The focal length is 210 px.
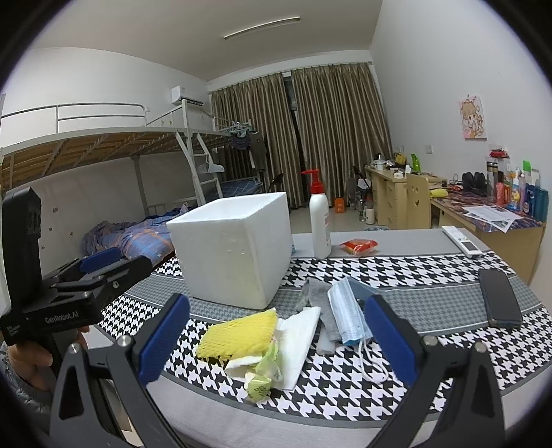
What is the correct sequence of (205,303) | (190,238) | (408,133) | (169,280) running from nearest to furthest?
(190,238) → (205,303) → (169,280) → (408,133)

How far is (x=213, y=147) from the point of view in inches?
144.69

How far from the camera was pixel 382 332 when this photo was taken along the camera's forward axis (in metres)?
0.084

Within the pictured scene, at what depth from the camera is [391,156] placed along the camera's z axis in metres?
3.187

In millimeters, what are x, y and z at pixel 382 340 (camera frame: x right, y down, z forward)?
(50, 51, 83)

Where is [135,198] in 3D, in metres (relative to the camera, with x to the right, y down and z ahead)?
(-1.829, -0.468, 2.272)

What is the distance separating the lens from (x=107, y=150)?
1457 mm

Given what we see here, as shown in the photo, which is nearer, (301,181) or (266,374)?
(266,374)

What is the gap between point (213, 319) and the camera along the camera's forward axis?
32.7 centimetres

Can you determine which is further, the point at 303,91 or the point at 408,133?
the point at 303,91

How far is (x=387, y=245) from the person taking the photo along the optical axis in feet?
1.574

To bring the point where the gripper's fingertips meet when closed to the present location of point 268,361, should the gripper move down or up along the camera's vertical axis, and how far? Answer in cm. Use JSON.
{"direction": "down", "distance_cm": 9.4}

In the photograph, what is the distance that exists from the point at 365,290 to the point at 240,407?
22.2 centimetres

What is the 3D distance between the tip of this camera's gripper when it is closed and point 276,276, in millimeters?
256

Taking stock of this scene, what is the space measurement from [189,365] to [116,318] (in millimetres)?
240

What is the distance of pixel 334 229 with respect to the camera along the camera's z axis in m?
2.729

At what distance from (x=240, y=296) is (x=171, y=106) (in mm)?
3707

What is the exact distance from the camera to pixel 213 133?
242.5cm

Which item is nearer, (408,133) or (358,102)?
(408,133)

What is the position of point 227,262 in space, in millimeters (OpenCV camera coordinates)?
(-75, 42, 319)

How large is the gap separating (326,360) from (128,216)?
9.054ft

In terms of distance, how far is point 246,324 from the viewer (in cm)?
26.2

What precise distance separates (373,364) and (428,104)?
2361mm

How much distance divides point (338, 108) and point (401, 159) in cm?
155.8

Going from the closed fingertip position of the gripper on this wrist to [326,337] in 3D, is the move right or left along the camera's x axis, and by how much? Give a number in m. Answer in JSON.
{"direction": "right", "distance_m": 0.064}

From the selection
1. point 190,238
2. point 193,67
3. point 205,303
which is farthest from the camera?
point 193,67

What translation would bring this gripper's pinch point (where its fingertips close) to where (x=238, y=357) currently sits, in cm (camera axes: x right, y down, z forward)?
(-4.6, 10.9, 8.8)
